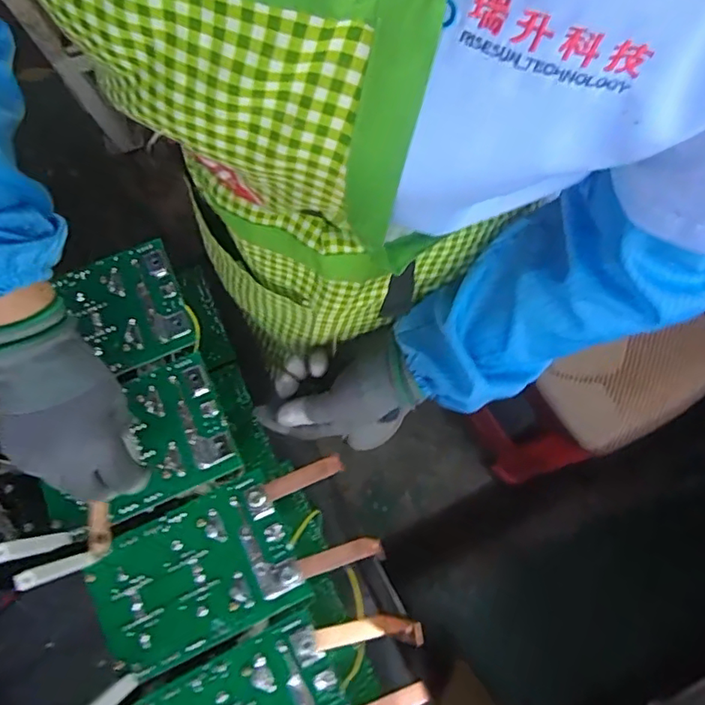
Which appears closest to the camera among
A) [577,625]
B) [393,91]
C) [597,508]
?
[393,91]

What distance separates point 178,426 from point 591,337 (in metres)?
0.34

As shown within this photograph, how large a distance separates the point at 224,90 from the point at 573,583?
4.297ft

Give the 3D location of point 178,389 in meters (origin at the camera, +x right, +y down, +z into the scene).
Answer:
(-0.156, 0.033, 0.491)

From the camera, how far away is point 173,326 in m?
0.50

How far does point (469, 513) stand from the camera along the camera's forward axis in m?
1.33

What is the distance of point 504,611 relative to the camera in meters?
1.20

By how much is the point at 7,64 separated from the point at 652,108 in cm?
34.9

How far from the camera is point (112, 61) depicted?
8.94 inches

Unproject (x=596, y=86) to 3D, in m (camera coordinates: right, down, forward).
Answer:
(0.078, -0.085, 0.171)

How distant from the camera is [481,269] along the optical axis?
1.344ft

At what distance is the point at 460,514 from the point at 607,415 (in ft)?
1.94

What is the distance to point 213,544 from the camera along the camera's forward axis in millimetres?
464

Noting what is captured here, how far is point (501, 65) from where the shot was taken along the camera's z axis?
0.566ft

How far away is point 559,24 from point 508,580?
127.9 cm

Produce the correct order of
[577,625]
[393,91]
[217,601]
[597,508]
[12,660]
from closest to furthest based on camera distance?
[393,91]
[217,601]
[12,660]
[577,625]
[597,508]

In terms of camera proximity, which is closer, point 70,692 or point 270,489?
point 270,489

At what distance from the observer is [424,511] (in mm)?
1269

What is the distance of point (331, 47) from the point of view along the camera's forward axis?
187 millimetres

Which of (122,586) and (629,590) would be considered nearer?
(122,586)

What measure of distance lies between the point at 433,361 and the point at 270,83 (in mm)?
263

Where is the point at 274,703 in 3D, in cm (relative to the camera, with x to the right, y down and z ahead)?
(-6.1, 27.4, 43.8)
